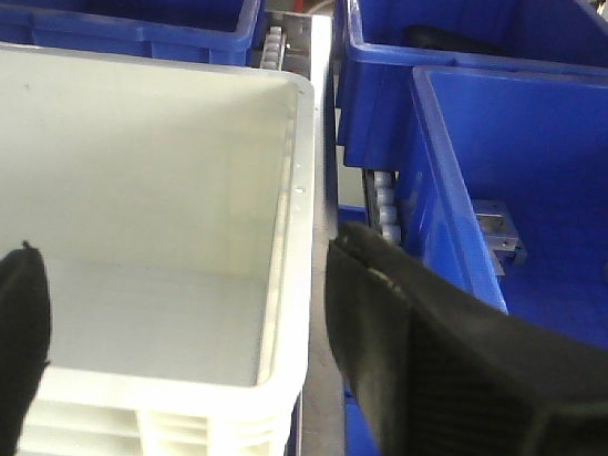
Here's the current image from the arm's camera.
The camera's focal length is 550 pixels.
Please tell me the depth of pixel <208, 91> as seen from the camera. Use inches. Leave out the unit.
15.9

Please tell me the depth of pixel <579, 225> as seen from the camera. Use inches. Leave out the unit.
25.1

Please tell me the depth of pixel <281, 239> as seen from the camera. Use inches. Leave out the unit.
11.2

